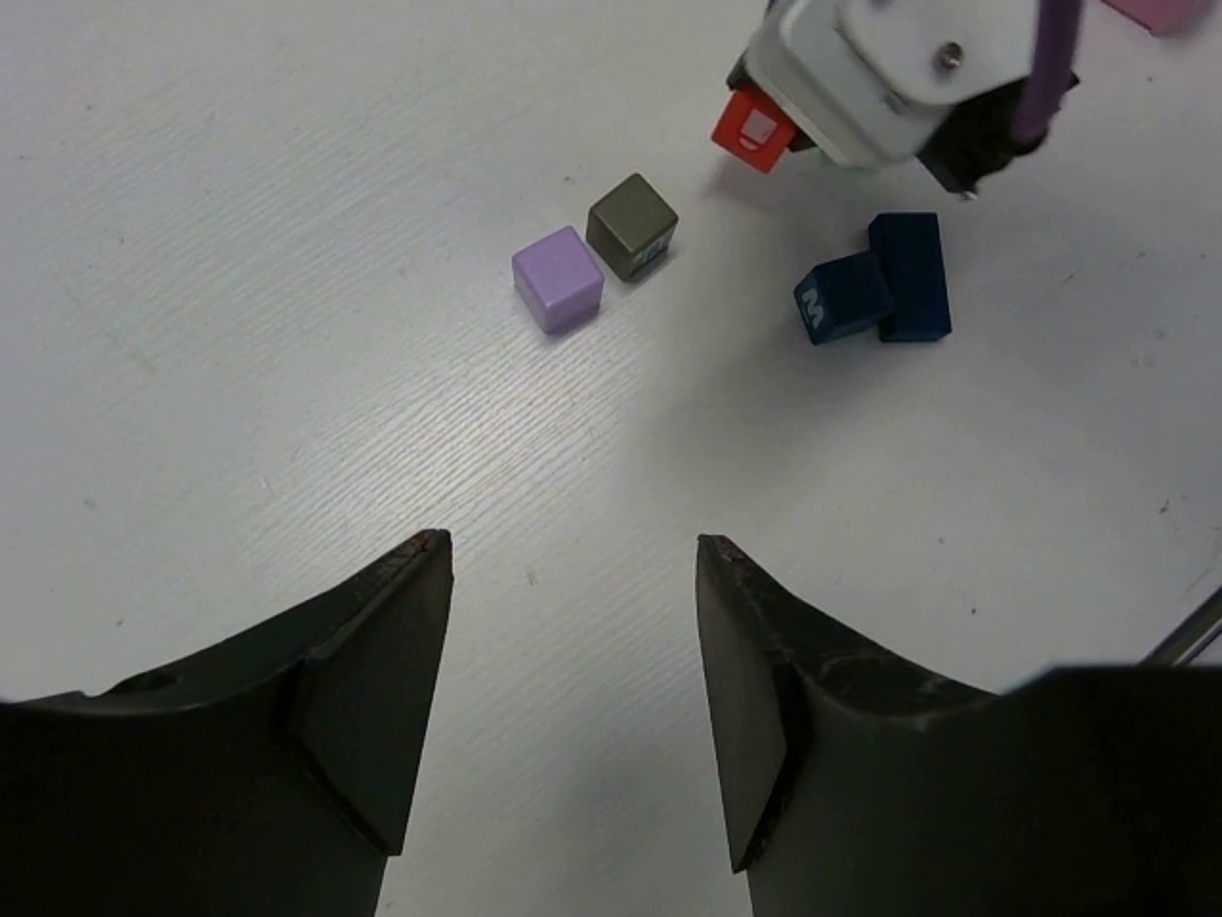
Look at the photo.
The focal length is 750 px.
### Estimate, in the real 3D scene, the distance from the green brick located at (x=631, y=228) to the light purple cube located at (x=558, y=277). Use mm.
39 mm

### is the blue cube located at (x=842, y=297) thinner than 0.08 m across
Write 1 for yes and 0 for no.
1

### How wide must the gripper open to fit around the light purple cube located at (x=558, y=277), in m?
0.033 m

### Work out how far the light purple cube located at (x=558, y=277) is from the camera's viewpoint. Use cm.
31.7 cm

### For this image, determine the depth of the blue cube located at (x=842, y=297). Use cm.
32.7 cm

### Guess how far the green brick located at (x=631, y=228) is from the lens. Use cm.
32.4 cm

